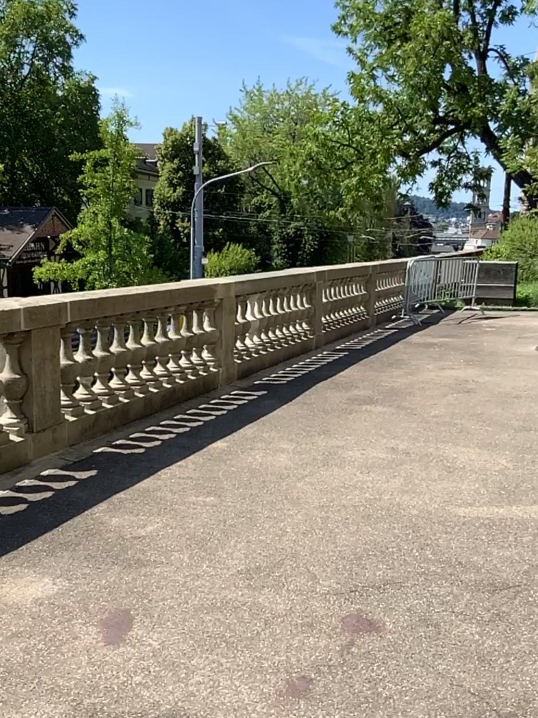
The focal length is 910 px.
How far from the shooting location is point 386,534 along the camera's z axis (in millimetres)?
4638

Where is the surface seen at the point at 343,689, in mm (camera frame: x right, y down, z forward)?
(250, 1106, 3021)

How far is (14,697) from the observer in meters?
3.01

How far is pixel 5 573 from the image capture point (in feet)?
13.7

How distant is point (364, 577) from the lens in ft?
13.3

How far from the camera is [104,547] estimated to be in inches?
178

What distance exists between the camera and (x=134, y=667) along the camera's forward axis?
3.19 m

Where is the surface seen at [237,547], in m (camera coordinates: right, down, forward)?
(-0.16, 0.94, 4.50)

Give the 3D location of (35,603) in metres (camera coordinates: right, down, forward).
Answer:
(-0.98, 1.02, 3.80)

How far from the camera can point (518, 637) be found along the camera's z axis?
134 inches

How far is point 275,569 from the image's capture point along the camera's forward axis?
4.18 metres

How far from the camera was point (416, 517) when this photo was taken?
16.0 ft
